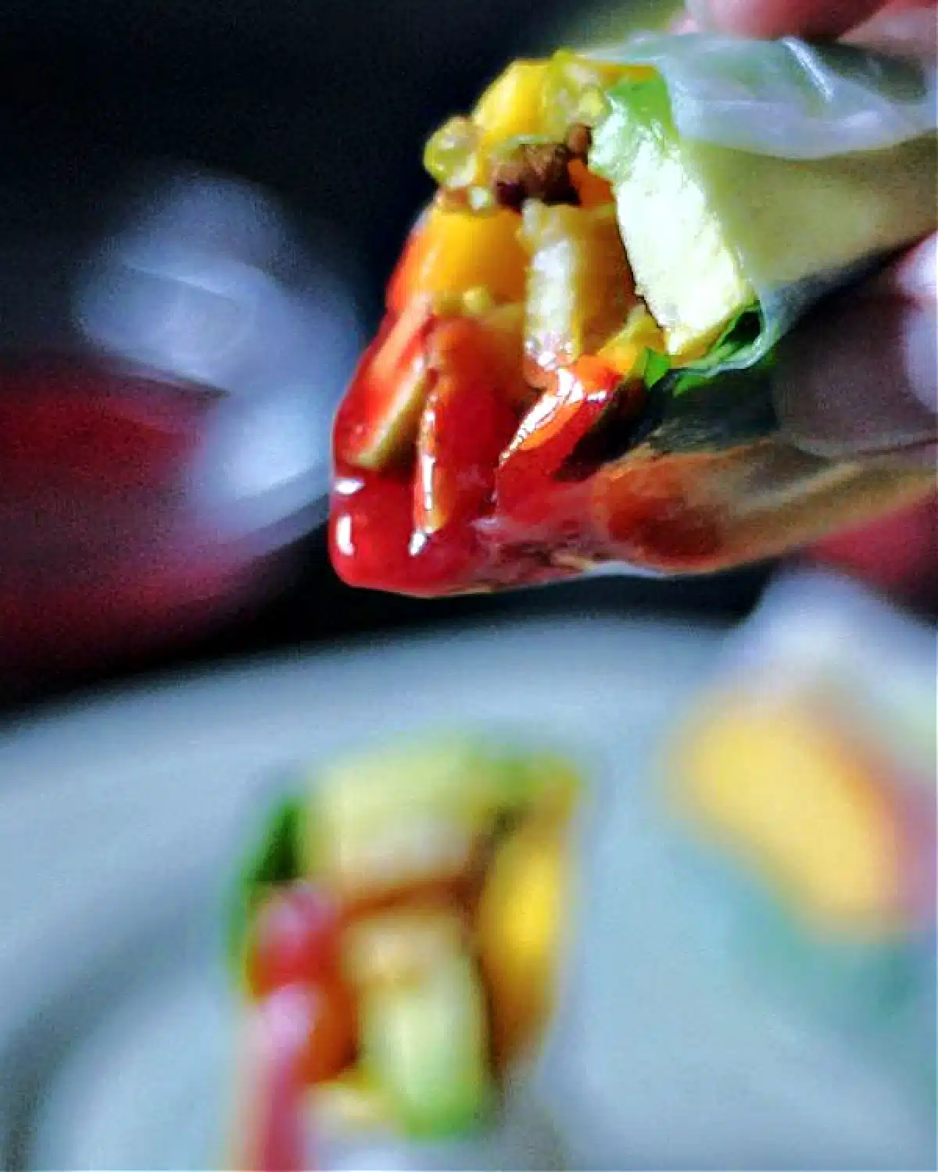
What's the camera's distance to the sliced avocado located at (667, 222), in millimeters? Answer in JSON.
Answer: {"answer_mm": 194}
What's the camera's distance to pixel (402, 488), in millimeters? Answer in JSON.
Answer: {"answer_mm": 210}
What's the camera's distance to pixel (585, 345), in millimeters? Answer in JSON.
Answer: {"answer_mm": 201}
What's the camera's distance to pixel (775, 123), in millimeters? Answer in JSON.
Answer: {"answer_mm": 194}
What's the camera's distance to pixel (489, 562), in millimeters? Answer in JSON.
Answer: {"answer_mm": 209}
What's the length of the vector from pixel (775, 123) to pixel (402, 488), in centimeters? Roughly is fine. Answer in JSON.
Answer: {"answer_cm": 5}
